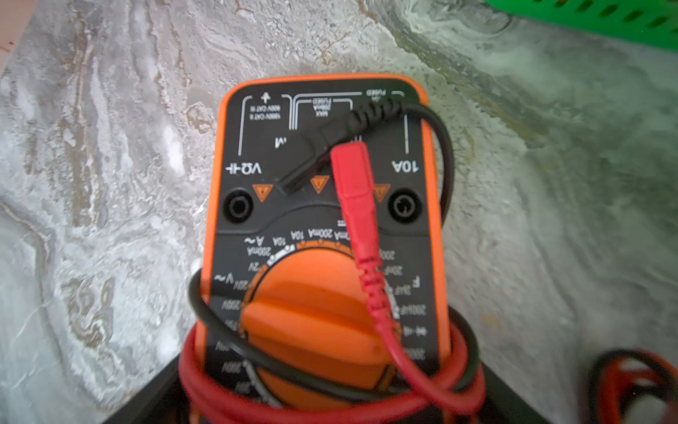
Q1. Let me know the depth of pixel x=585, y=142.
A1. Roughly 0.101 metres from the viewpoint.

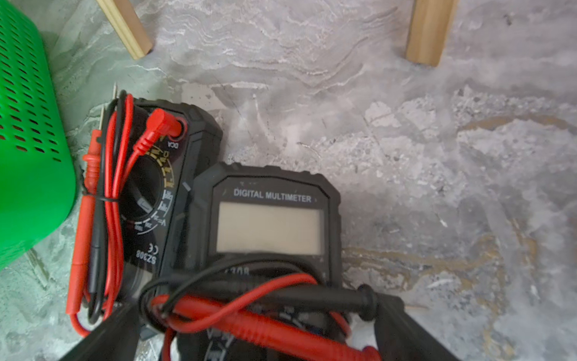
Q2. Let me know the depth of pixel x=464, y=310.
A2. Roughly 0.120 metres from the viewpoint.

